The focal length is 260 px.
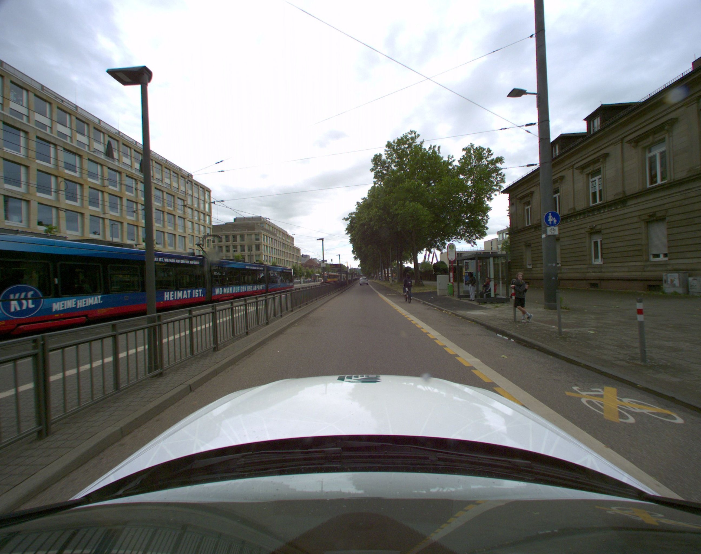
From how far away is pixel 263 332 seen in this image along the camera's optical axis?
705 centimetres

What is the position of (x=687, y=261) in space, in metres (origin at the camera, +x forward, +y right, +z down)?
(12.21, 15.45, -0.61)

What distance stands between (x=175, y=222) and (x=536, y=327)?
197 feet

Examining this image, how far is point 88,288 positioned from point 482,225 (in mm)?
35116

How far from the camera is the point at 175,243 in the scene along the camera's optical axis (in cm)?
5053

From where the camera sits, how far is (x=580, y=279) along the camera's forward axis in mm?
18283

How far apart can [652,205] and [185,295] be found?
26217 millimetres

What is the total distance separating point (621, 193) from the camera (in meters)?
15.2

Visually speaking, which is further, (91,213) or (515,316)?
(91,213)

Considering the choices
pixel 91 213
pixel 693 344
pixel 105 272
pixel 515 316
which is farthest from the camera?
pixel 91 213

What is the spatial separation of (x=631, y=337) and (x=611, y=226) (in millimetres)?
14180

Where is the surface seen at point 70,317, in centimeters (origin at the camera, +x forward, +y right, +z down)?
(972, -1055, 154)

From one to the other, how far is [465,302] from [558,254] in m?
12.3

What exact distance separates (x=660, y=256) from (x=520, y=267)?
11721 millimetres

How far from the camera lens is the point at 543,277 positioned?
21.9 m

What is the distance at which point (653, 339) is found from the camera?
5.71 meters

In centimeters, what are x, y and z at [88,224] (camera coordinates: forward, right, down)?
(3450, -3518, -665)

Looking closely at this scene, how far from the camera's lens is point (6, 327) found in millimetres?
7962

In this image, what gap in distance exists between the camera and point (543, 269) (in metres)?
22.1

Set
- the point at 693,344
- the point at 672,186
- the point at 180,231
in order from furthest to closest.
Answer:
1. the point at 180,231
2. the point at 672,186
3. the point at 693,344

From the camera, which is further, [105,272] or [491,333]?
[105,272]

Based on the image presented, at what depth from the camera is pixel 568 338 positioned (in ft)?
20.2

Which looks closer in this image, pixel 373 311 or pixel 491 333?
pixel 491 333
